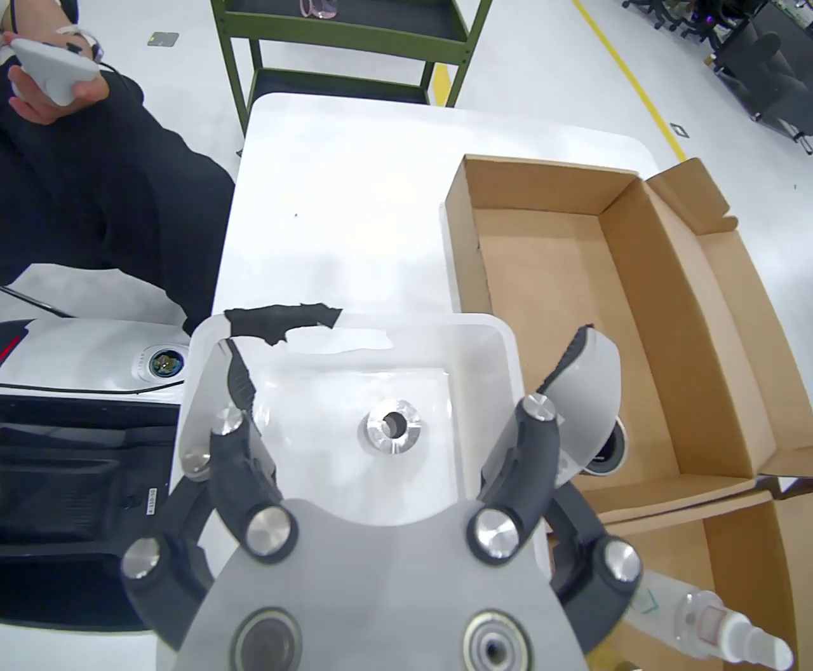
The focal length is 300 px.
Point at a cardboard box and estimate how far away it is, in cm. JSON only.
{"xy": [554, 248], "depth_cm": 34.7}
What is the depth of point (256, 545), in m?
0.054
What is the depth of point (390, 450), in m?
0.207
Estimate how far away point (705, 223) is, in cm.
38.6
